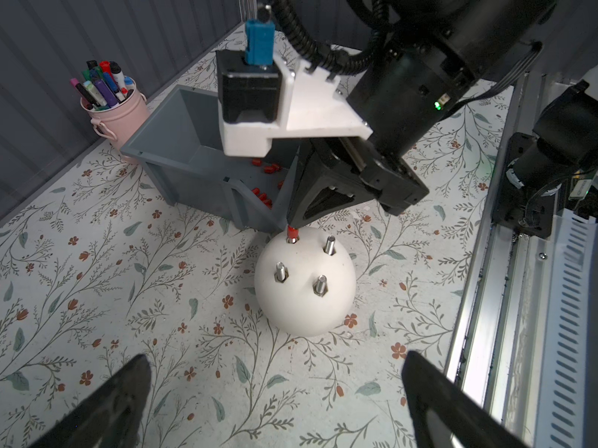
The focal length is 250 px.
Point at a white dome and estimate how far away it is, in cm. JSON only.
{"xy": [305, 306], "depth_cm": 24.7}
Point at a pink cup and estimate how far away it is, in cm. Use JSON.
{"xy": [119, 120], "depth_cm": 42.8}
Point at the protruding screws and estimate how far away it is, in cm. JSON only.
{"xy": [321, 285], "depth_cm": 23.5}
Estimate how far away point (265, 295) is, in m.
0.268
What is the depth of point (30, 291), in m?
0.391
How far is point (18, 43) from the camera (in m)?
0.401
